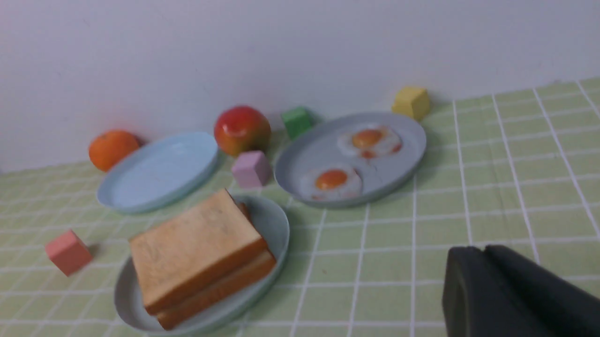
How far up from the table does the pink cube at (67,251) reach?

The pink cube at (67,251) rises 3.6 centimetres from the table.

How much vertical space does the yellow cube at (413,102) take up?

The yellow cube at (413,102) stands 3.4 centimetres high.

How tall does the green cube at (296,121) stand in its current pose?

The green cube at (296,121) stands 3.4 centimetres high.

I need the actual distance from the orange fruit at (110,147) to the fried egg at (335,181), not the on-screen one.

The estimated distance from the fried egg at (335,181) to the orange fruit at (110,147) is 40.6 centimetres.

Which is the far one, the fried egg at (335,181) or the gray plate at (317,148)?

Checking the fried egg at (335,181) against the gray plate at (317,148), the farther from the camera turns out to be the gray plate.

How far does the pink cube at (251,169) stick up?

In this pose, the height of the pink cube at (251,169) is 3.4 centimetres.

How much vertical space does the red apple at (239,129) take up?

In this pose, the height of the red apple at (239,129) is 7.0 centimetres.

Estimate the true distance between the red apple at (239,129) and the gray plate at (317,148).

distance from the red apple at (239,129) to the gray plate at (317,148) is roughly 10.7 centimetres

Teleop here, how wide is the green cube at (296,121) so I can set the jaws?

The physical width of the green cube at (296,121) comes out to 3.8 centimetres.

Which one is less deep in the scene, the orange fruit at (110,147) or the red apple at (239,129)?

Checking the orange fruit at (110,147) against the red apple at (239,129), the one with less depth is the red apple.

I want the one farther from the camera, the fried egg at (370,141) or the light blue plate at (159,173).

Of the fried egg at (370,141) and the light blue plate at (159,173), the one with the larger depth is the light blue plate.

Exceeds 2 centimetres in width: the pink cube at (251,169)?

Yes

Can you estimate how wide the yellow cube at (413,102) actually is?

The physical width of the yellow cube at (413,102) comes out to 4.7 centimetres.

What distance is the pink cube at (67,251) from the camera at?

Looking through the camera, the pink cube at (67,251) is about 50.0 centimetres away.

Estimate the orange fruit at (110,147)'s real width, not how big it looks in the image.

The estimated width of the orange fruit at (110,147) is 5.2 centimetres.

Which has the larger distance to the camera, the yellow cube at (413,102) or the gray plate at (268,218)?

Comparing the gray plate at (268,218) and the yellow cube at (413,102), the more distant object is the yellow cube.

